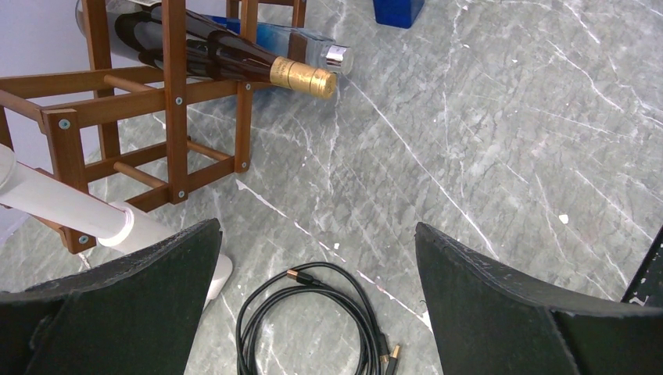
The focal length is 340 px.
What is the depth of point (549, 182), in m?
0.368
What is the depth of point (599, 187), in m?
0.353
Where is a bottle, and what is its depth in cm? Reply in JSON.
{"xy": [224, 58], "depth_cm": 35.9}
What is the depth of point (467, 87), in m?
0.439
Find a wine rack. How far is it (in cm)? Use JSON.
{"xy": [61, 119], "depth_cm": 24.9}
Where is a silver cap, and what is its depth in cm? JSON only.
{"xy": [339, 56], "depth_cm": 40.6}
